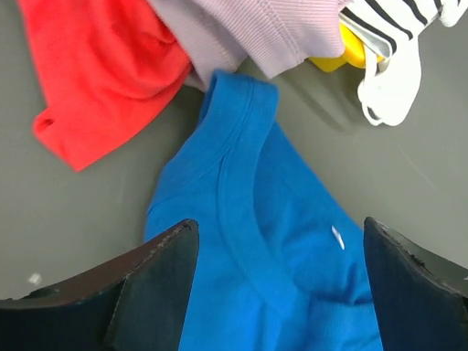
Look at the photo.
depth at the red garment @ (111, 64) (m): 0.217
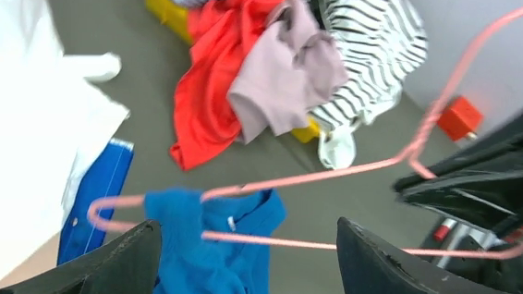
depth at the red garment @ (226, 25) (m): 0.494
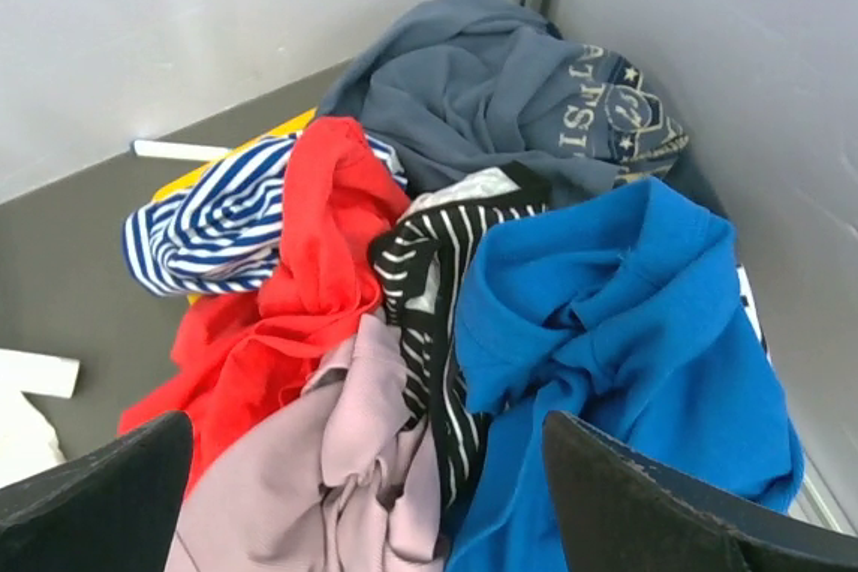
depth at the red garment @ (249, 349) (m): 0.327
